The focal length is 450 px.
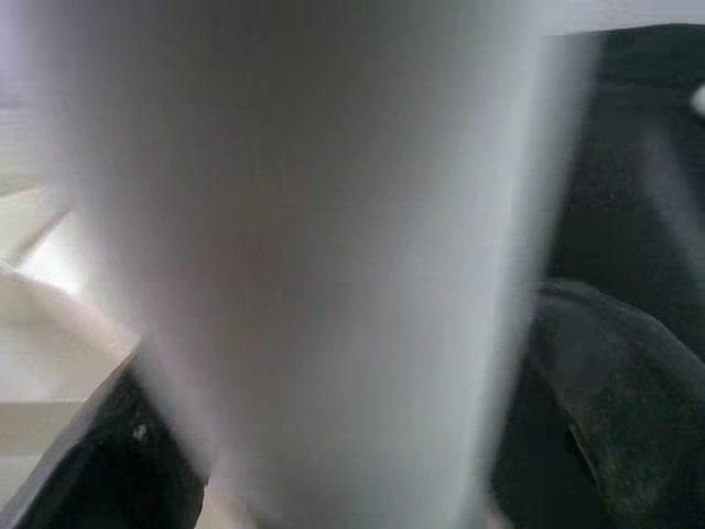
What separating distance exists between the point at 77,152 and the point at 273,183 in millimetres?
66

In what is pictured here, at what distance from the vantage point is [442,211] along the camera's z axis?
6.4 centimetres

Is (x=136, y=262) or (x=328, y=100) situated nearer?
(x=328, y=100)

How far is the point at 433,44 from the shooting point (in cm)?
7.1

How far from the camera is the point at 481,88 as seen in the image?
8.6cm

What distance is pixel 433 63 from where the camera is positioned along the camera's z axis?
2.74 inches

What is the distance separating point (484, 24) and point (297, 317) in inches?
3.09

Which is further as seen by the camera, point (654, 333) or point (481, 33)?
point (481, 33)

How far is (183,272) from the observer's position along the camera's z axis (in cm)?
6.2

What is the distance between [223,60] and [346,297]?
0.034 metres

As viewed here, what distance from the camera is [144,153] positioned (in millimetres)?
70

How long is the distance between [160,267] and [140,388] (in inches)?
0.73

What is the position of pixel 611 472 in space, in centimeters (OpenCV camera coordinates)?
(4.0, 3.3, 6.9)

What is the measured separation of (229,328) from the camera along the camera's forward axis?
7.2 cm

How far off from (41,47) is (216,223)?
8.7 cm

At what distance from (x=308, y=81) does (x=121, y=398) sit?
5.1 cm

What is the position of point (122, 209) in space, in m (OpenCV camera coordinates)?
(-0.041, -0.009, 0.079)

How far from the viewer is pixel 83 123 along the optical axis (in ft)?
0.291

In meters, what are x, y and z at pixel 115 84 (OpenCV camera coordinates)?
(-0.039, -0.028, 0.072)

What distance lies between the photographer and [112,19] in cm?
6.8
